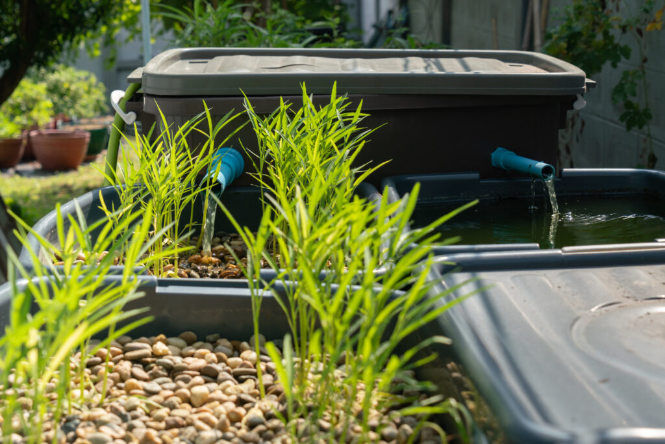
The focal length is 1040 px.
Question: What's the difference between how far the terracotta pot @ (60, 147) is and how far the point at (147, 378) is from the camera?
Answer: roughly 3.56 metres

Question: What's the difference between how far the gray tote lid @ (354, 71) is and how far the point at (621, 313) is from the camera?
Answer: roughly 0.44 metres

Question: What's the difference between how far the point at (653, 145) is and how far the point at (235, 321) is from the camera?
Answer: roughly 1.16 metres

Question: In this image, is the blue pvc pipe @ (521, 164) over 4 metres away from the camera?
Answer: no

